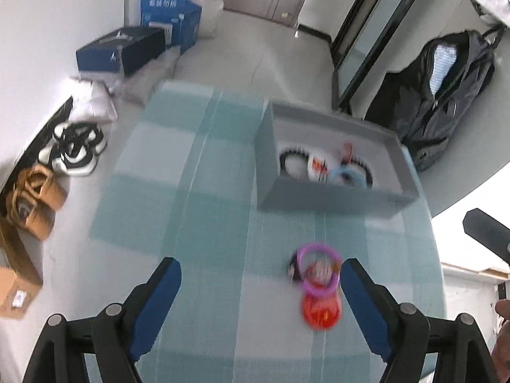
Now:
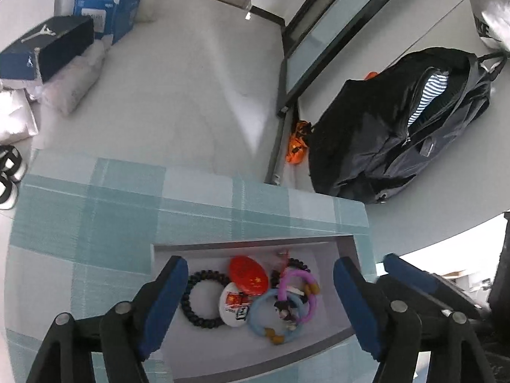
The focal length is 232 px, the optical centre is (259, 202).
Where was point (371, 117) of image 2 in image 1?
[405, 89]
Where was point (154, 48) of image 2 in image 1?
[218, 60]
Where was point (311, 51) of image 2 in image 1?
[357, 61]
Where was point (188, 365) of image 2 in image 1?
[280, 210]
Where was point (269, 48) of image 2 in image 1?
[320, 62]
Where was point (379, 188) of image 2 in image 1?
[420, 147]
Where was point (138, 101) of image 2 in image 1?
hidden
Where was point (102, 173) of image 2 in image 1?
[221, 94]
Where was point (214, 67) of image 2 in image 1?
[274, 76]
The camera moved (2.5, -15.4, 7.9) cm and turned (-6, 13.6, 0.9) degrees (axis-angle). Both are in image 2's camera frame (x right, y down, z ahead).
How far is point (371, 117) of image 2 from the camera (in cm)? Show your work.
In image 1: (405, 89)
Lens distortion: too large to triangulate
Depth by eye ≈ 36.7 cm
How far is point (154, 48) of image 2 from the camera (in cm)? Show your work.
In image 1: (218, 60)
Lens distortion: too large to triangulate
Depth by eye ≈ 87.5 cm
